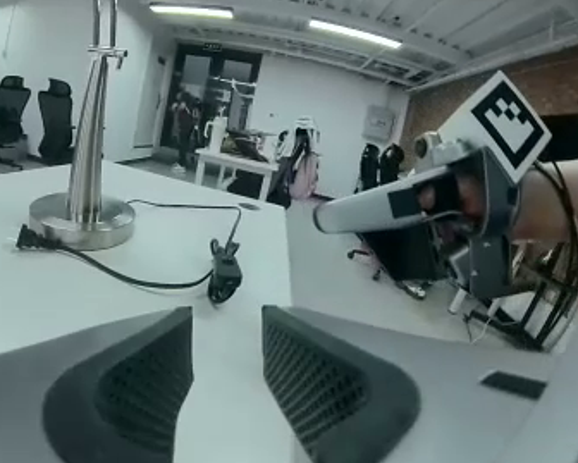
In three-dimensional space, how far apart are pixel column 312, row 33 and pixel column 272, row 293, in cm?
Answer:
539 centimetres
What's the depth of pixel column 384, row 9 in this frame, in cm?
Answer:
323 centimetres
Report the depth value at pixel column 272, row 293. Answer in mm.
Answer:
370 millimetres
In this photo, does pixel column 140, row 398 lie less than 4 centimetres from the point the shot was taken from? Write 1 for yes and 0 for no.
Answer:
0
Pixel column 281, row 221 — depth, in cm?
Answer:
66 centimetres
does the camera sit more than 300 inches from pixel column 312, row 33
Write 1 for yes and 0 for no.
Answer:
0
